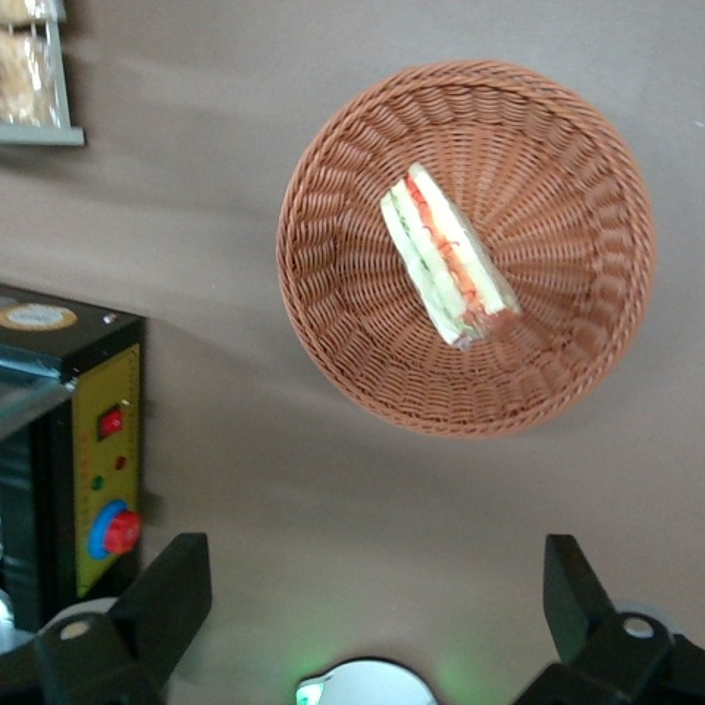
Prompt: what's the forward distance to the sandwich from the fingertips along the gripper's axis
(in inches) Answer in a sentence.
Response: Depth-wise, along the approach, the sandwich lies in front of the fingers by 9.9 inches.

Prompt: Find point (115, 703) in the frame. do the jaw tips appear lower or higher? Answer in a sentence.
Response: The jaw tips are higher in the frame.

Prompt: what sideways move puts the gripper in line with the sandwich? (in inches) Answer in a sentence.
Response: Relative to the jaws, the side-to-side position of the sandwich is 1.2 inches to the right.

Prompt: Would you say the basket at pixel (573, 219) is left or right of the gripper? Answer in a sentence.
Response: To line up with the basket, the gripper must shift right.

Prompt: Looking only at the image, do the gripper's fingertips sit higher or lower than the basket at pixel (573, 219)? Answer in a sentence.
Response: The gripper's fingertips are lower in the image.

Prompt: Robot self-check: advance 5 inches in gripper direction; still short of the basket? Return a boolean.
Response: True

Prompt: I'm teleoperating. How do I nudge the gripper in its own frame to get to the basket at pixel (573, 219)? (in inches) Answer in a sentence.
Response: Move the gripper 5.3 inches to the right, 4.5 inches up and 12.6 inches forward.

